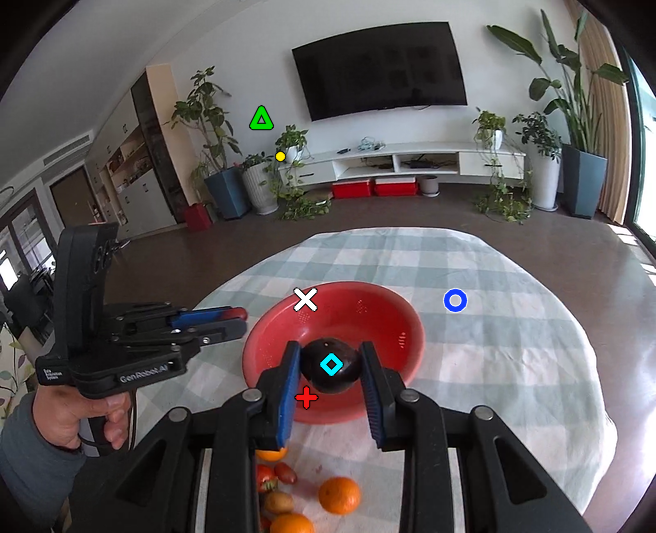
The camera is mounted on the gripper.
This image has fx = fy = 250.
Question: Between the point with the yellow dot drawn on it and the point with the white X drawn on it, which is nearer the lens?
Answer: point with the white X drawn on it

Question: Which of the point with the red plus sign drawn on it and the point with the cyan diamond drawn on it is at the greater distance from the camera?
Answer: point with the red plus sign drawn on it

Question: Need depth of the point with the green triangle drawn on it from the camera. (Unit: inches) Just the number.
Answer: 79.5

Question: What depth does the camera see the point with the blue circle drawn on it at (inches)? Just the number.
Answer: 13.3

